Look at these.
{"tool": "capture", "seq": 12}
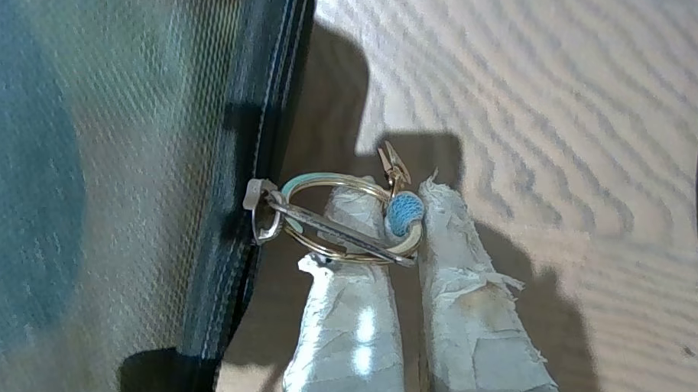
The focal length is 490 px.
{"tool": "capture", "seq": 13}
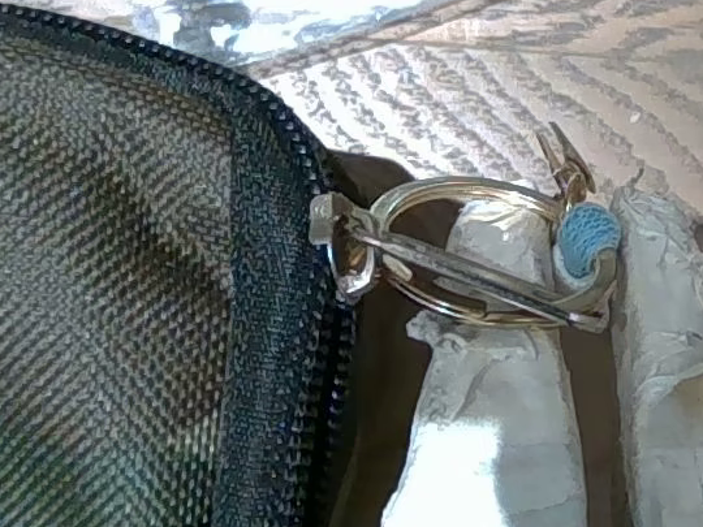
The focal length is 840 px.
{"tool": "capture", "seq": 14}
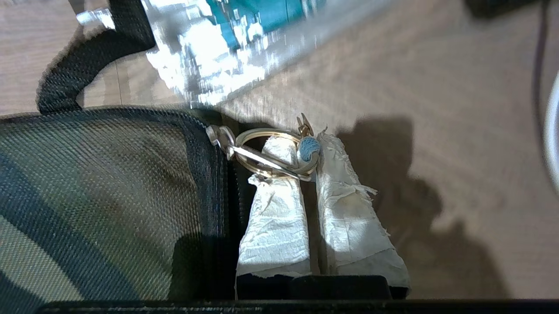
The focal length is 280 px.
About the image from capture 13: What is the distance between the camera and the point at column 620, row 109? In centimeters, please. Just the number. 25.7
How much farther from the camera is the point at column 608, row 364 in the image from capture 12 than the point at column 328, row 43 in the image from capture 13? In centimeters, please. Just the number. 4.7
